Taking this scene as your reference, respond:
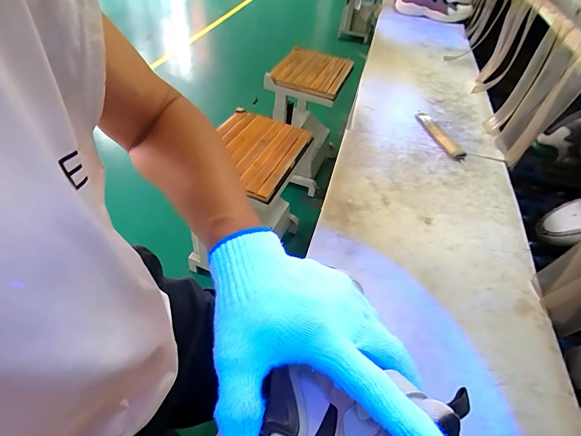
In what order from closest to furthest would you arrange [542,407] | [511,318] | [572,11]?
[542,407], [511,318], [572,11]

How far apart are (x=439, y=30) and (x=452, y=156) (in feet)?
2.579

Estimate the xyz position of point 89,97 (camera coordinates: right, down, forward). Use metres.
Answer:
(-0.163, -0.098, 0.281)

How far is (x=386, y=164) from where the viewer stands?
24.10 inches

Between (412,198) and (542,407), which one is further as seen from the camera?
(412,198)

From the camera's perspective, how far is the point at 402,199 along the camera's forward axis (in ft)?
1.808

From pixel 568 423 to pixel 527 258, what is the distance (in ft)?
0.693

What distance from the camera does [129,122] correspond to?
13.07 inches

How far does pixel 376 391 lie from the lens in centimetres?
20.5

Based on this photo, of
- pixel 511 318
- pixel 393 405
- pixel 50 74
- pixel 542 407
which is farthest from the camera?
pixel 511 318

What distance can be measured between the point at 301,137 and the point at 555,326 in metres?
0.862

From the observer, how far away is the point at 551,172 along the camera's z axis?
2.368 ft

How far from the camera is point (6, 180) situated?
186 millimetres

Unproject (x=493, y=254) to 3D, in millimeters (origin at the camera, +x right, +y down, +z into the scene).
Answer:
(279, 51, 478)

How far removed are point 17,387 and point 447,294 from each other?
415mm

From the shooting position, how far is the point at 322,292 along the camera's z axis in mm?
257

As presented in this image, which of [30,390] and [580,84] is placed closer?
[30,390]

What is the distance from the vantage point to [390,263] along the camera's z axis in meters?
0.451

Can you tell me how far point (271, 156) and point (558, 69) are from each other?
78.0 centimetres

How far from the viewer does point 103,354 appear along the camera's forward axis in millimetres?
260

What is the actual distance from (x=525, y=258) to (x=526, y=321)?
10.7cm

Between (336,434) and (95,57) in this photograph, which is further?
(95,57)

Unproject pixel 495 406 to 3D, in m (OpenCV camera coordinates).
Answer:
(0.200, 0.184, 0.339)
